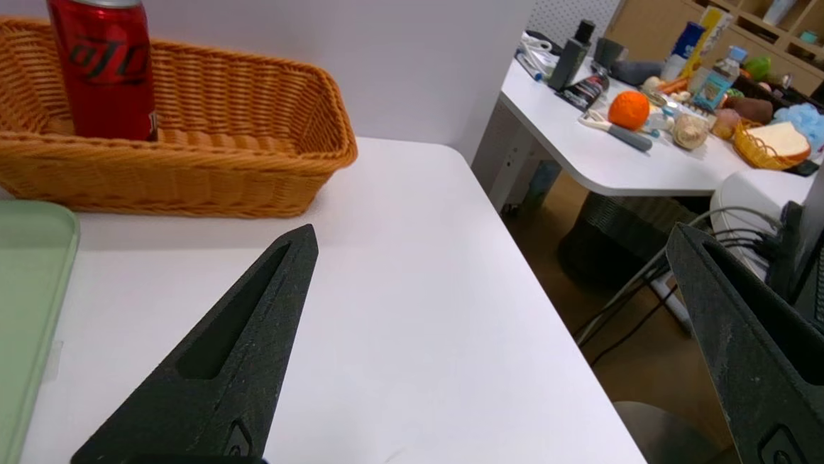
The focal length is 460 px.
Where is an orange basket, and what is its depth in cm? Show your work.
Location: (757, 153)
Edges: (735, 131), (789, 167)
Size in pixels = √((789 − 735)² + (167 − 131)²) = 65 px
Physical size ≈ 13.6 cm
Distance from the camera = focal length × physical size ÷ size in pixels = 460 × 13.6 ÷ 65 = 96.2 cm
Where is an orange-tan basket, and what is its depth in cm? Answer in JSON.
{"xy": [256, 139], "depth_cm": 50.0}
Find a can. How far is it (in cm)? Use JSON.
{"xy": [98, 25], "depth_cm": 30.7}
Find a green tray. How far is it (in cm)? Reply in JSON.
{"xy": [35, 226], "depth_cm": 34.9}
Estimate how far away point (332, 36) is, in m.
0.498
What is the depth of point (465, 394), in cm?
35.9
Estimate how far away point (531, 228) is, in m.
1.879
